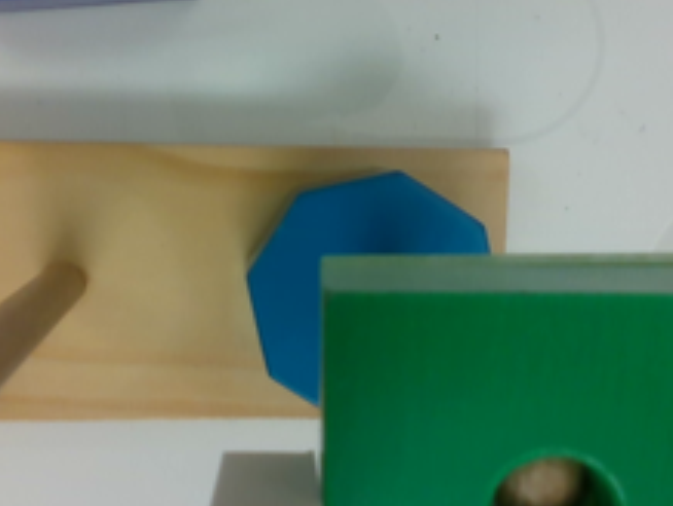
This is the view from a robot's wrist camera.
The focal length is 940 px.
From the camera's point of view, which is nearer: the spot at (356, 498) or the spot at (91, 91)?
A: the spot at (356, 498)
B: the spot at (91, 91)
A

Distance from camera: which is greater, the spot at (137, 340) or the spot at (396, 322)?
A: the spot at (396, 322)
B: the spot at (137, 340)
B

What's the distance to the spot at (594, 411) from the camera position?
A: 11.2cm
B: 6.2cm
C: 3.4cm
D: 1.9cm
A

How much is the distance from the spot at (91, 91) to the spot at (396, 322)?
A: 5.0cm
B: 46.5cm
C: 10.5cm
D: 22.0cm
D

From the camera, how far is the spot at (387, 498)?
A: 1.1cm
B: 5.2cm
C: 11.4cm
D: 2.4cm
C

